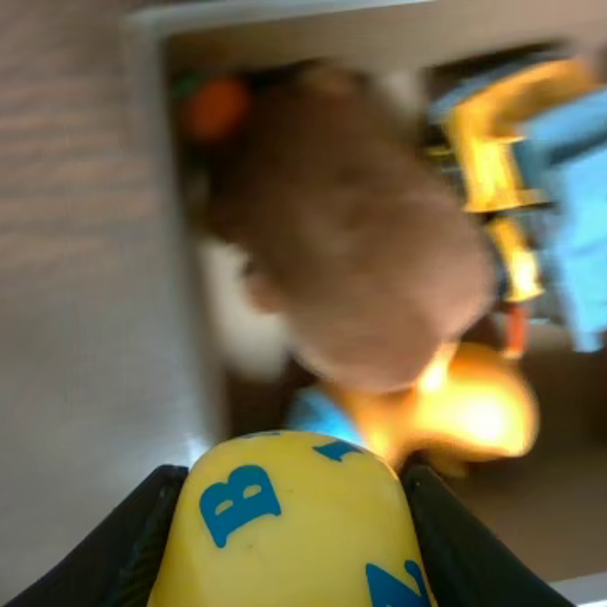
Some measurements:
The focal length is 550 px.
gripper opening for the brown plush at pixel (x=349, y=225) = 0.097 metres
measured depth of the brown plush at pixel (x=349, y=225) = 0.165 metres
